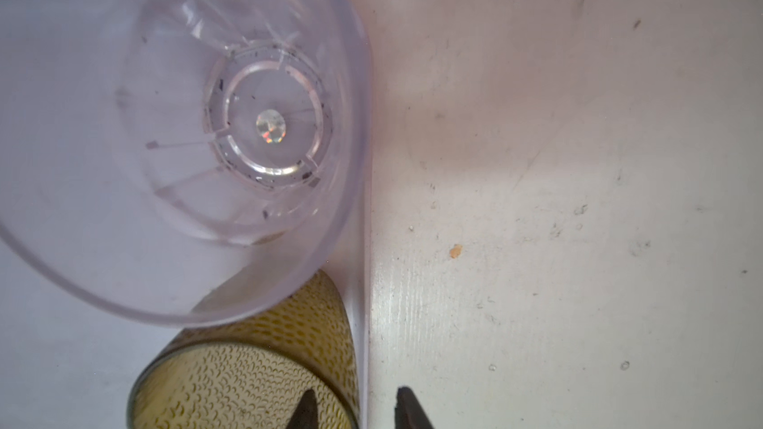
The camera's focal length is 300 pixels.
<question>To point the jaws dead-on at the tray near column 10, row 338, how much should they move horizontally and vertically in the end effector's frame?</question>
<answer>To line the gripper up with the tray near column 10, row 338 in its own frame, it should move 21.2 cm to the left and 4.7 cm down.</answer>
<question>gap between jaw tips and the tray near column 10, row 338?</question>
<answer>The fingertips are 22.9 cm from the tray near column 10, row 338.</answer>
